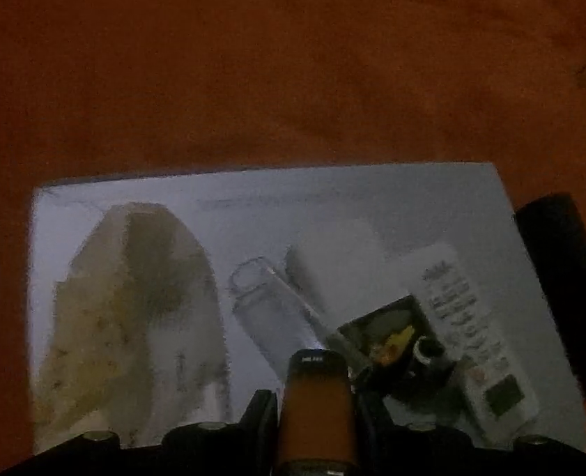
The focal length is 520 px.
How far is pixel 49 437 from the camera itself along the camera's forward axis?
0.653 feet

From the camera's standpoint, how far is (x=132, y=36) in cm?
43.8

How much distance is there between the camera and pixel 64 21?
436 mm

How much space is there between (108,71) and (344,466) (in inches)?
15.85

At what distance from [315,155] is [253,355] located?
7.05 inches

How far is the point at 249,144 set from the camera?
403mm

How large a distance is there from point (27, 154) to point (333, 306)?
26.5cm

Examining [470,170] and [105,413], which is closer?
[105,413]

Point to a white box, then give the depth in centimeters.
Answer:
[339,258], 30.9 centimeters

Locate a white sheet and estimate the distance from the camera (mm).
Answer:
(395,195), 366 mm

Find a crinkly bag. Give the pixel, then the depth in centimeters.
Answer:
[130,313], 23.2 centimeters

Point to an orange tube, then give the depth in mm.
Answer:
(316, 411), 123 mm

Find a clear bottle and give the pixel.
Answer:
(276, 306)

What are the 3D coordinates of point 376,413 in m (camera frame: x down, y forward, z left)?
(0.042, 0.117, -0.020)

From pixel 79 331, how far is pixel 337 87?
1.049 feet

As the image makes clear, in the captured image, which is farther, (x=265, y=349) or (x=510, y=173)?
(x=510, y=173)

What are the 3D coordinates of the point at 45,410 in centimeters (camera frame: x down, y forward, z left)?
(7.6, 20.8, 11.4)

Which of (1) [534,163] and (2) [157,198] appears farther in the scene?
(1) [534,163]

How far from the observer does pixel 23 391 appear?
0.291 metres

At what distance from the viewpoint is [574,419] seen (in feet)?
1.001

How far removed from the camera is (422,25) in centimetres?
51.3

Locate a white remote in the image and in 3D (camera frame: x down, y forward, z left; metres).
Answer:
(472, 334), at (0.059, 0.301, -0.109)

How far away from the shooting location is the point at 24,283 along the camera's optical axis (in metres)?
0.322
